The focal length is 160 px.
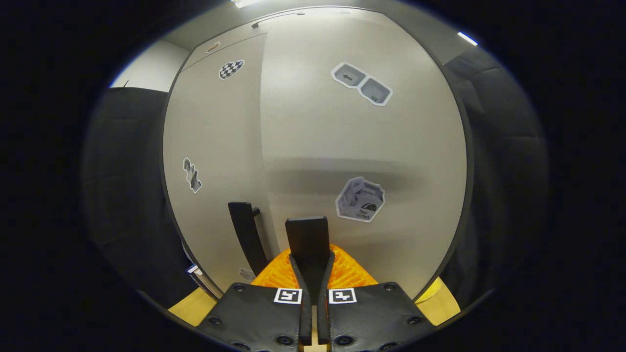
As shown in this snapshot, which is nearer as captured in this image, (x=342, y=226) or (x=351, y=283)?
(x=351, y=283)

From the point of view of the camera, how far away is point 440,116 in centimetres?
13.1

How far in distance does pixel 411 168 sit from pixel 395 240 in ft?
0.327

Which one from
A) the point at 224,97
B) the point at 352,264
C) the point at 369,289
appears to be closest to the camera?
the point at 369,289

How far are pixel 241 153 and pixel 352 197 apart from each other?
14.2 centimetres

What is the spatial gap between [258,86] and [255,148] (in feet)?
0.310

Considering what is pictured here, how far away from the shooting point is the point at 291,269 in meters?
0.096

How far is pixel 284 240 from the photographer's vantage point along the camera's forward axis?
169 millimetres

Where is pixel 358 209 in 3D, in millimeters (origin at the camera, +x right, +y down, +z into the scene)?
(46, 36, 158)

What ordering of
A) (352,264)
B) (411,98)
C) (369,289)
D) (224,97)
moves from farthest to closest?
(224,97) → (411,98) → (352,264) → (369,289)

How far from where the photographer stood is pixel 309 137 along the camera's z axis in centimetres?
15.1

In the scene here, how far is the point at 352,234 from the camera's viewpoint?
163 millimetres

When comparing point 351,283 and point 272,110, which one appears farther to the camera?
point 272,110

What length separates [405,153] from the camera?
14.4cm

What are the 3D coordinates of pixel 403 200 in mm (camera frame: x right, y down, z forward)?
(98, 26, 152)

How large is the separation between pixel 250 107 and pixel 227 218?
176 millimetres

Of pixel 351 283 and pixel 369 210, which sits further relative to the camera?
pixel 369 210

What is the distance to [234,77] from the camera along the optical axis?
0.158 metres

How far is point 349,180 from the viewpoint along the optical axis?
15.4 centimetres

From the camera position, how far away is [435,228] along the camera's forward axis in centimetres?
15.4

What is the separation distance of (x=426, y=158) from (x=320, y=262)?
0.531ft

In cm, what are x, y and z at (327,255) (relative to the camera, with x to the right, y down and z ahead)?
(1.1, 7.2, 11.8)

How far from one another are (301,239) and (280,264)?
30 mm
